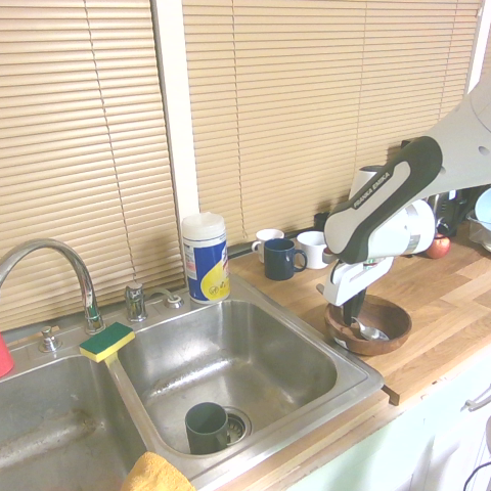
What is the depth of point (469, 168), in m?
0.475
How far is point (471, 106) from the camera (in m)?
0.461
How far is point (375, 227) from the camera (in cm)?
59.0
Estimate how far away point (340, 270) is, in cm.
76.0
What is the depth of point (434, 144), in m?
0.491
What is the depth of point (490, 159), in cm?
45.8
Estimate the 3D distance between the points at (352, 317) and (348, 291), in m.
0.113
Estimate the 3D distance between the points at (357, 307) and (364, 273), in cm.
8.7
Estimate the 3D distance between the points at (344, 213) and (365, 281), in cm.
24.4
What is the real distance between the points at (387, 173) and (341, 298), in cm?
29.9
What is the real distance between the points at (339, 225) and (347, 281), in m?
0.168
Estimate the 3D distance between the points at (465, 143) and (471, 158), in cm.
1.7
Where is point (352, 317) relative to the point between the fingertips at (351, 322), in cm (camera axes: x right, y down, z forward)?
-0.5, -1.5, -2.3
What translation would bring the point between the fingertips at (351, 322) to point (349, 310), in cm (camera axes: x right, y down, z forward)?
-1.3, -3.1, -2.6
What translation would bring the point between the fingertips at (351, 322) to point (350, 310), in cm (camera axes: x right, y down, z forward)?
-1.2, -3.1, -2.9
